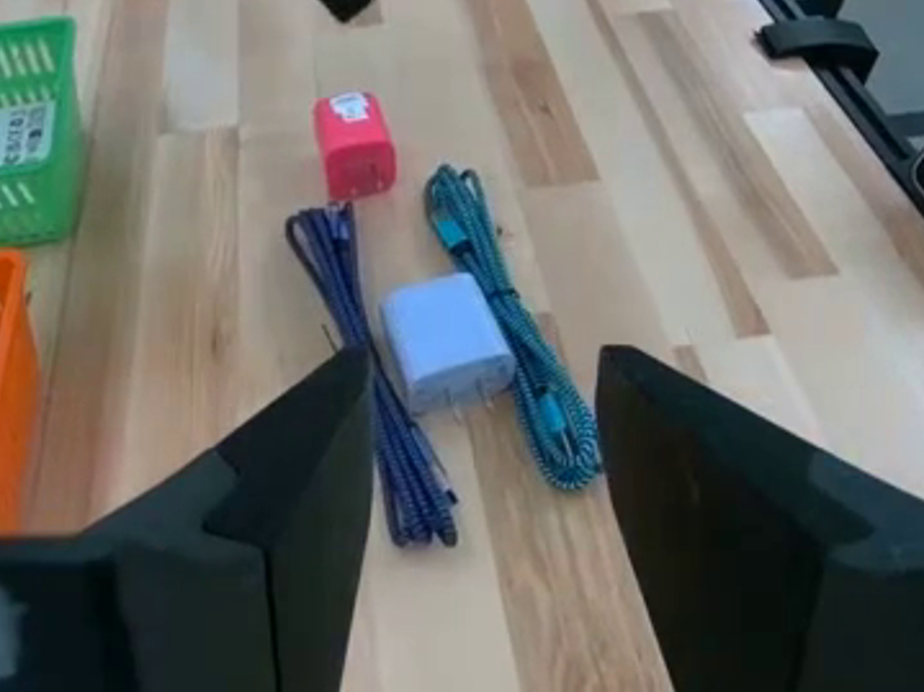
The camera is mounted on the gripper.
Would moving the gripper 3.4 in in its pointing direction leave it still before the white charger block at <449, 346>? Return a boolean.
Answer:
true
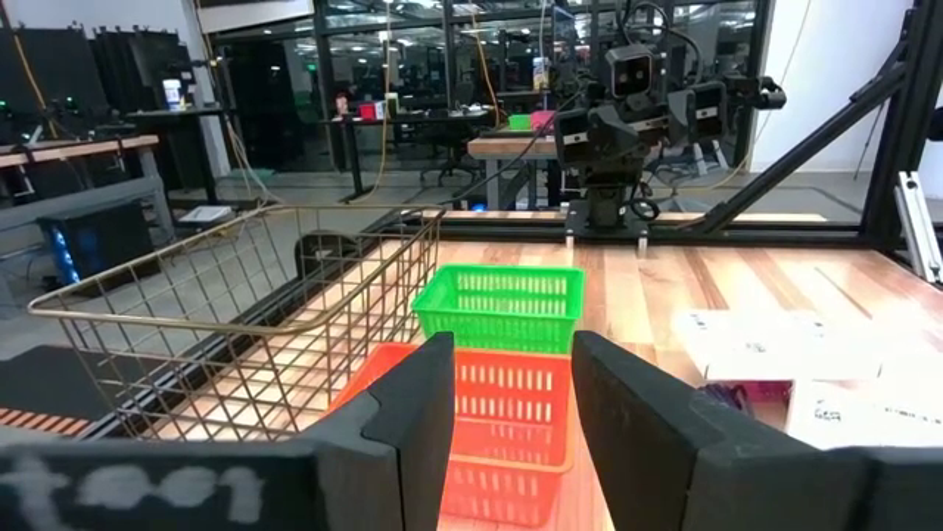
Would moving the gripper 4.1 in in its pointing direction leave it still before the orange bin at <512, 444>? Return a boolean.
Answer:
true
